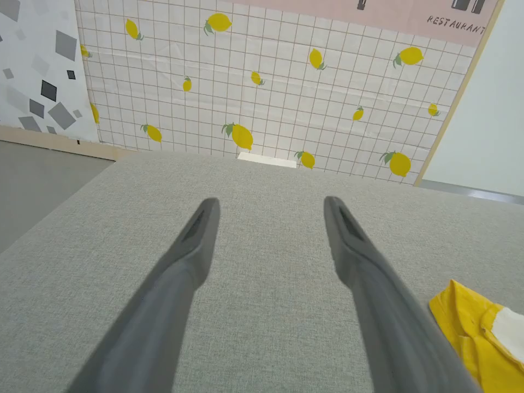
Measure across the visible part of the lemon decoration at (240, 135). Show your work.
Physical size ≈ 11.2 cm
Edge pixels: (228, 124), (251, 145)
Size in the image = √((251 - 228)² + (145 - 124)²) = 31 px
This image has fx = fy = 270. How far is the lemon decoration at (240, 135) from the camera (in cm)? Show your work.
Distance from the camera = focal length · physical size / size in the image = 270 · 11.2 / 31 = 97.5 cm
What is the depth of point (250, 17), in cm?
77.7
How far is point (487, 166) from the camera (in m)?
1.117
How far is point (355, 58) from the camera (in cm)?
80.7
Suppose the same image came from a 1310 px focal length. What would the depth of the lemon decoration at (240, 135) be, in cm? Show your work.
Distance from the camera = focal length · physical size / size in the image = 1310 · 11.2 / 31 = 473.3 cm
